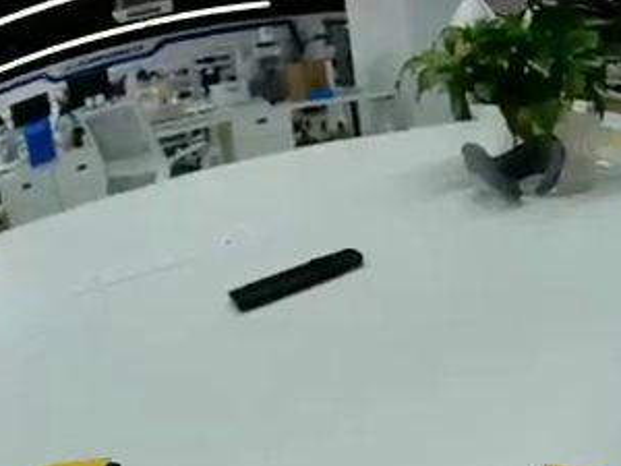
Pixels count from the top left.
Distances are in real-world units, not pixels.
Straight-line distance, pixel 17,431 to pixel 19,214?
Answer: 2545mm
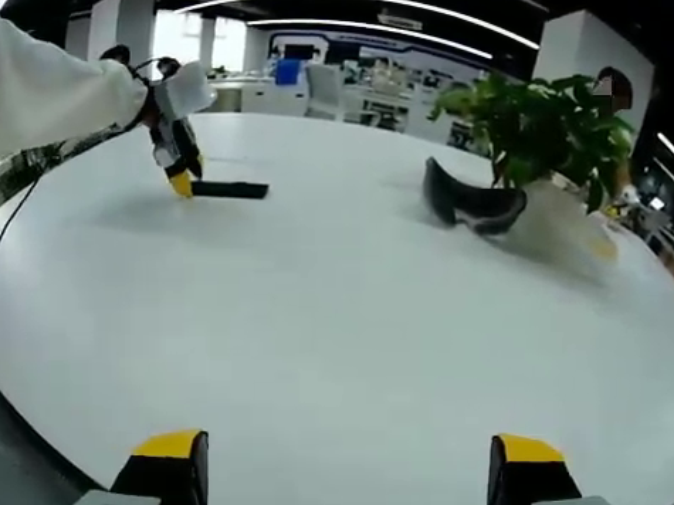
Straight-line distance, pixel 158,363 to pixel 556,497?
Answer: 252mm
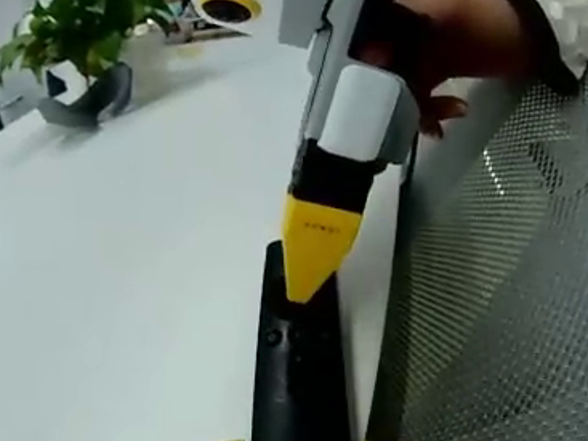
Straight-line distance, pixel 101,215 to pixel 143,77?
Answer: 400mm
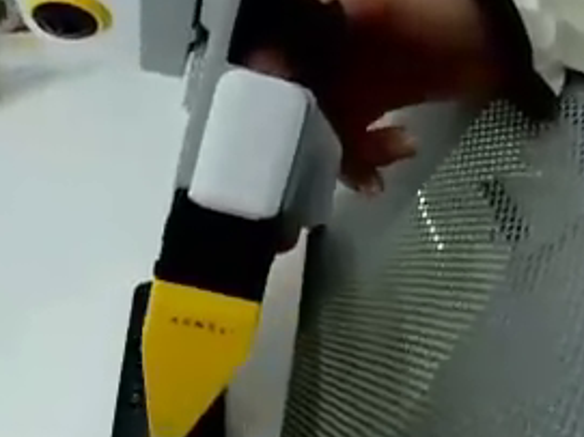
Straight-line distance, pixel 162,85 to pixel 5,395?
Answer: 498mm
